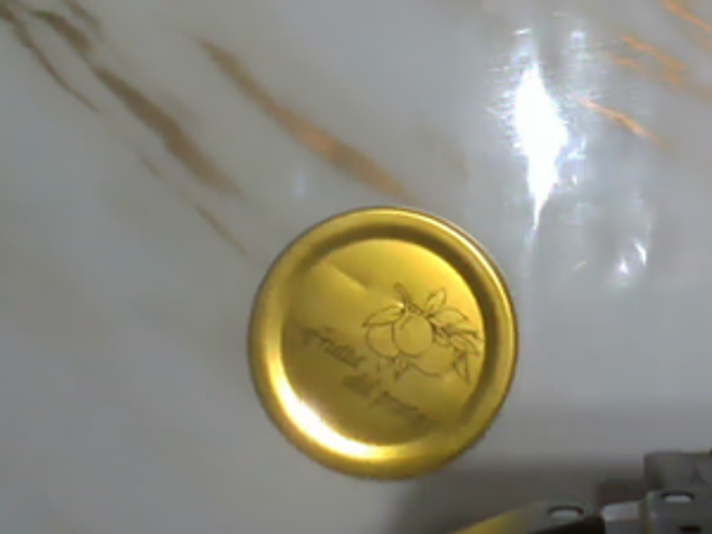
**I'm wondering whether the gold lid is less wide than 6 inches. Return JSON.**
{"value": true}

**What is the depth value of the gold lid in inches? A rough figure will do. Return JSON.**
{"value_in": 11}

